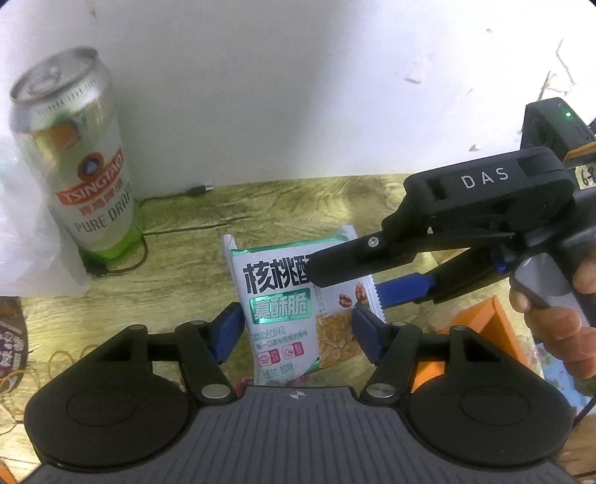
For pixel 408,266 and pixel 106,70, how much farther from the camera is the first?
approximately 0.20 m
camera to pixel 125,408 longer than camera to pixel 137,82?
no
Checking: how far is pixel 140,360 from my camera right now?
approximately 0.07 m
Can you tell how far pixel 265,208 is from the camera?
approximately 0.27 m
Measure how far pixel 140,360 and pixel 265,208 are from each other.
approximately 0.21 m
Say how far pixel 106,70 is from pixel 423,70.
approximately 0.25 m
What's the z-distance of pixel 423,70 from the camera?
approximately 0.21 m
